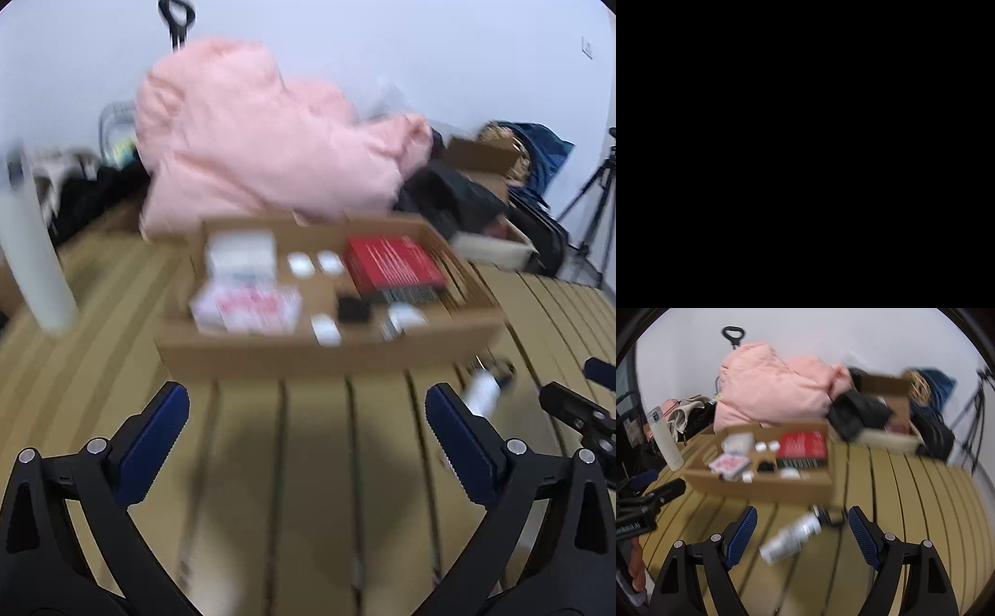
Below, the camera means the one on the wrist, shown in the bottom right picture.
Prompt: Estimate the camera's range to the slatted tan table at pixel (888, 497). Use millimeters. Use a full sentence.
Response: The camera is separated from the slatted tan table at pixel (888, 497) by 248 mm.

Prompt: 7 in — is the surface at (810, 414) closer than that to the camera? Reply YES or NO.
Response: NO

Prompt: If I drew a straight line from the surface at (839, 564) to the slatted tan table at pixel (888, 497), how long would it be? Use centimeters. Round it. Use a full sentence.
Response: Measured in 3D, the distance from the surface at (839, 564) to the slatted tan table at pixel (888, 497) is 16 cm.

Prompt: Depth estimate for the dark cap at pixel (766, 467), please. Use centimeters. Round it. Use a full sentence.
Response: From the lens, the dark cap at pixel (766, 467) is about 29 cm away.

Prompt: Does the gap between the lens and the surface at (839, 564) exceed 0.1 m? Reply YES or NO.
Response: YES

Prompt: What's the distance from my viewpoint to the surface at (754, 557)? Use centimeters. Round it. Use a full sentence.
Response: The surface at (754, 557) sits 18 cm from the camera.

